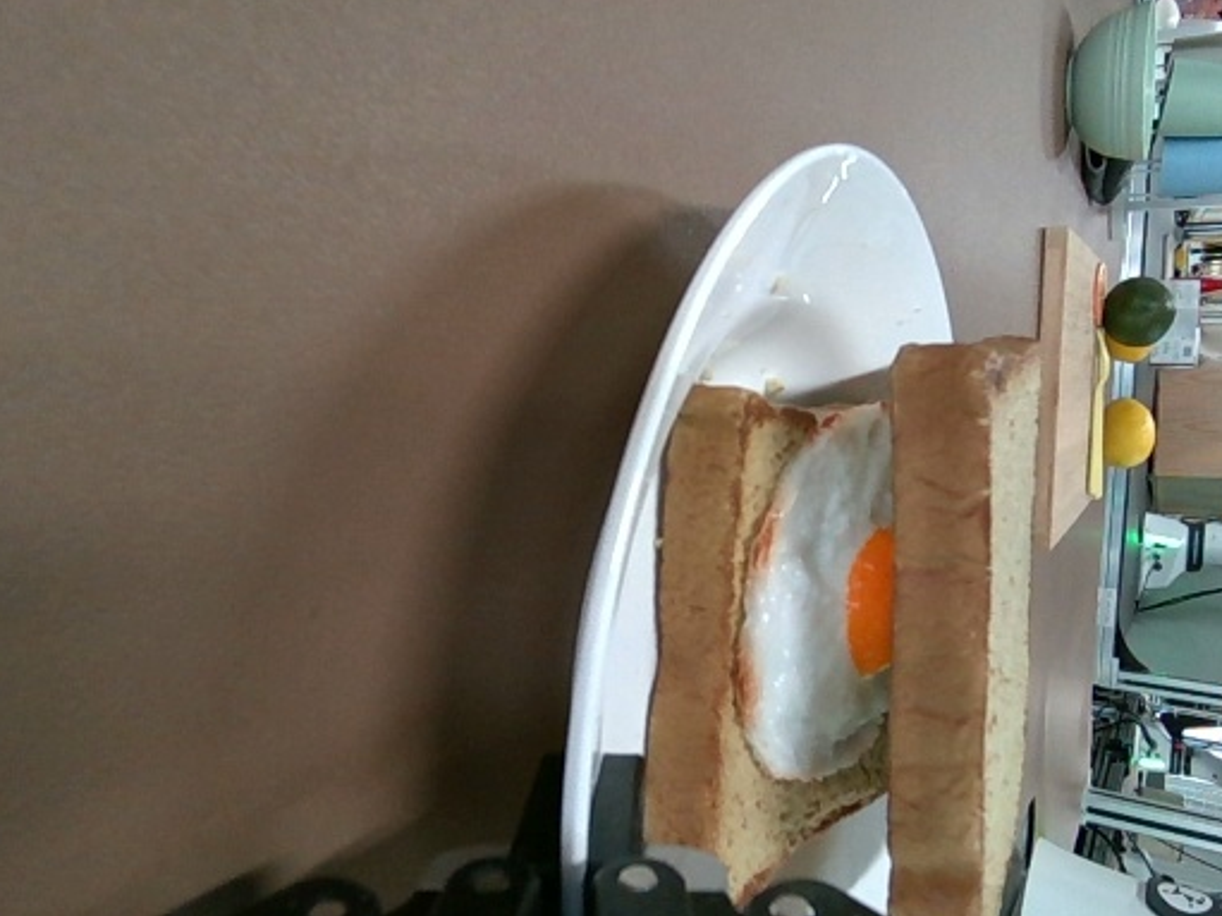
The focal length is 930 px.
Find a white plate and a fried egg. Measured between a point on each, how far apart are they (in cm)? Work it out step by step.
White plate: at (807, 297), depth: about 22.0 cm
Fried egg: at (816, 627), depth: about 20.0 cm
Gap in the image plane: about 7.5 cm
Depth gap = 22.0 - 20.0 = 2.0 cm
Distance = sqrt(gap in the image plane^2 + depth gap^2) = sqrt(7.5^2 + 2.0^2) = 7.8 cm
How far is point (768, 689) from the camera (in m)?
0.192
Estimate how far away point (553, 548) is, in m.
0.167
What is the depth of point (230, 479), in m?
0.110
